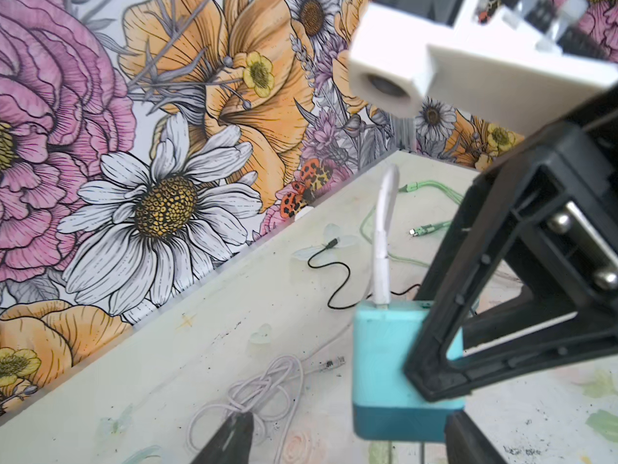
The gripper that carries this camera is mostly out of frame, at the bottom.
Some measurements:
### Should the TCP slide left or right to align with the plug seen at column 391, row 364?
Right

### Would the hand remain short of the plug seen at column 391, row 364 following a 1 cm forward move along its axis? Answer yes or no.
Yes

